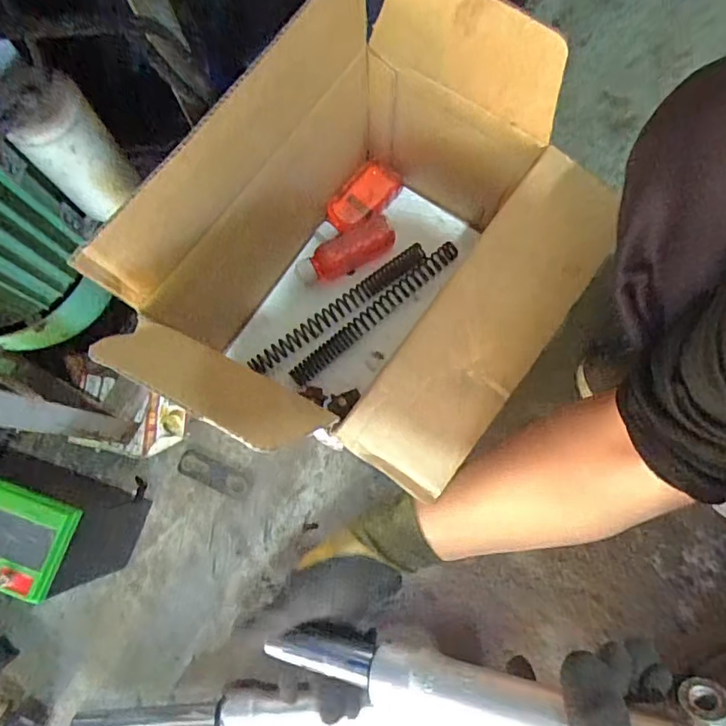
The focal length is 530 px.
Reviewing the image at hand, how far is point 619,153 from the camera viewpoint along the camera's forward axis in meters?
0.69

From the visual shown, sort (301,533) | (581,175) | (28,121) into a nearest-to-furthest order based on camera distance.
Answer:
(28,121) < (581,175) < (301,533)

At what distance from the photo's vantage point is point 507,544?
0.40 m

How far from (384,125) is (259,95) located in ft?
0.82

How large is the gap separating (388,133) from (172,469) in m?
0.46

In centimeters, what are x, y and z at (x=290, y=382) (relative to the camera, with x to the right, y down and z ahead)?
(-8.2, 2.2, 60.6)

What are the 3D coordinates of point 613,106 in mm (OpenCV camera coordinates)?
(328, -336, 699)

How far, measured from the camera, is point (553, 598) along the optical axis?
59.2 cm

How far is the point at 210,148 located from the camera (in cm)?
38.4

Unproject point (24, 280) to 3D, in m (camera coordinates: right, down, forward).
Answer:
(-0.267, -0.065, 0.421)

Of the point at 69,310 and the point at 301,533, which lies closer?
the point at 69,310

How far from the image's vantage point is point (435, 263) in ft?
2.08

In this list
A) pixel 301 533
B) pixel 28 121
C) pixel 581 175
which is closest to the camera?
pixel 28 121

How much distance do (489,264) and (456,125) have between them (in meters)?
0.17

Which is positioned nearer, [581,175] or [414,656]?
[414,656]

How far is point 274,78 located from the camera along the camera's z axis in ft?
1.28

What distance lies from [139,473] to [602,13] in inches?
33.45

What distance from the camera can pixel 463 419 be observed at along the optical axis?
1.379 ft

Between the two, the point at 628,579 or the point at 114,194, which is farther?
the point at 628,579

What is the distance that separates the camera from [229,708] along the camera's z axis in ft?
1.72

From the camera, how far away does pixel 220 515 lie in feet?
1.97

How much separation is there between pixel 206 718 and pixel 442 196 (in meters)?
0.62

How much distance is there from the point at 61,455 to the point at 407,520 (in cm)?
42.7
